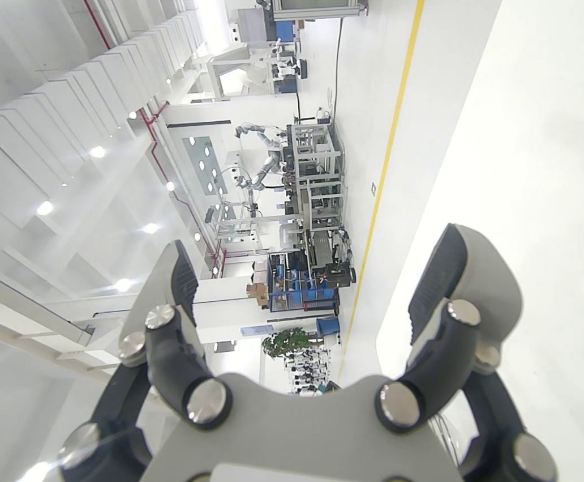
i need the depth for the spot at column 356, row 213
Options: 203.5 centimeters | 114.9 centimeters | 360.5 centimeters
360.5 centimeters
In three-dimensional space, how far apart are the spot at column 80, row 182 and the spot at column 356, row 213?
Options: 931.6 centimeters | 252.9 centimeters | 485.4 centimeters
485.4 centimeters
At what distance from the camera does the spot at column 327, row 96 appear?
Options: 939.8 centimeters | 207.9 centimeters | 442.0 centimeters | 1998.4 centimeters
442.0 centimeters
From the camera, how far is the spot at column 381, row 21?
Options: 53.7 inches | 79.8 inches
79.8 inches
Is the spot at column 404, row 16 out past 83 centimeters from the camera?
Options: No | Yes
Yes
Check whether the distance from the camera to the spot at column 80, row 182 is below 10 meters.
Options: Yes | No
Yes
